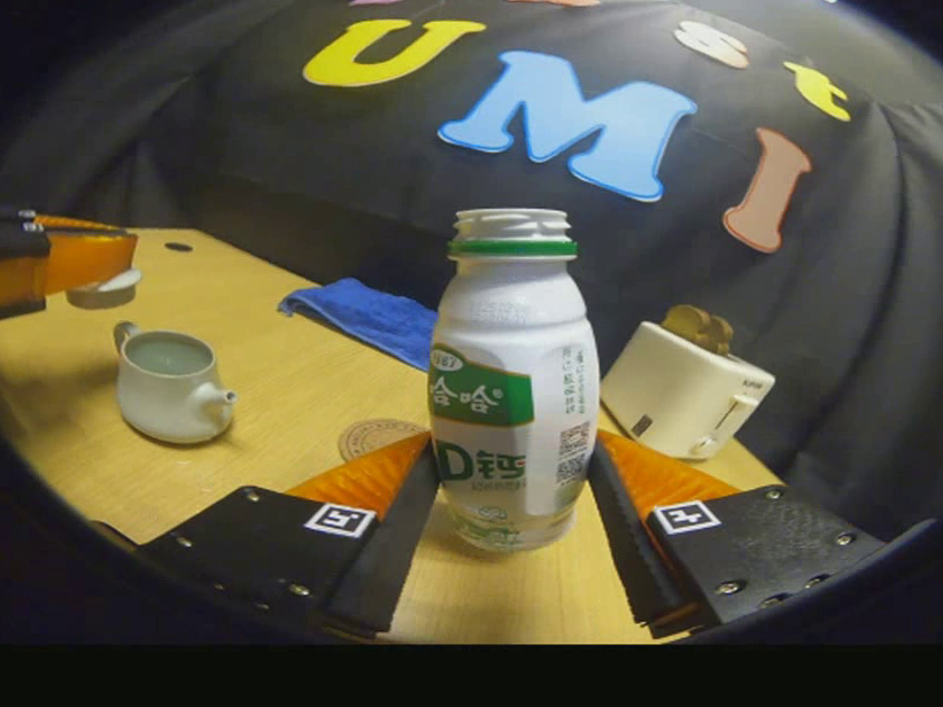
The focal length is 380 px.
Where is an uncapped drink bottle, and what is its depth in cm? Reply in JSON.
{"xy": [513, 387], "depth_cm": 10.4}
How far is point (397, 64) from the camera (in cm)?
50.1
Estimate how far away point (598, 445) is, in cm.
13.1
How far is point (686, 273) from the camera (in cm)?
53.6
